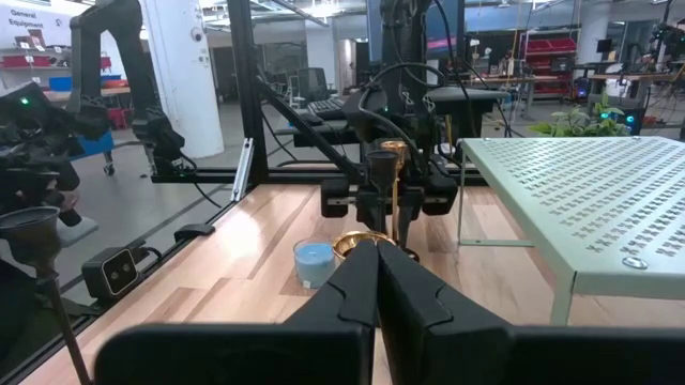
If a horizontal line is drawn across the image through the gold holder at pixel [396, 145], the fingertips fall below it.
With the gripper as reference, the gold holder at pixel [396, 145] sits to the right.
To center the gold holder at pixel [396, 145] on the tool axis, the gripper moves 5.2cm right and 3.7cm down.
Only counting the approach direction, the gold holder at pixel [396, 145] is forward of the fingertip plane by 32.0cm.
